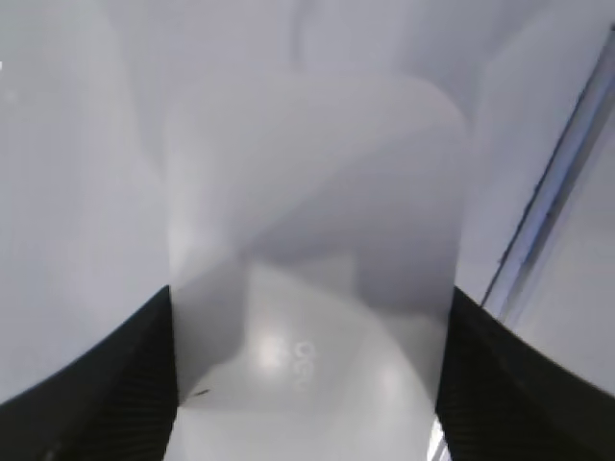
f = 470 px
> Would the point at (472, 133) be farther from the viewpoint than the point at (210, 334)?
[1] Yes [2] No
[1] Yes
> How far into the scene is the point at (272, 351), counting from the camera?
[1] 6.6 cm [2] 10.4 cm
[2] 10.4 cm
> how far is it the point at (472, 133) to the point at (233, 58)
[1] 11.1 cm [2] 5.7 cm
[1] 11.1 cm
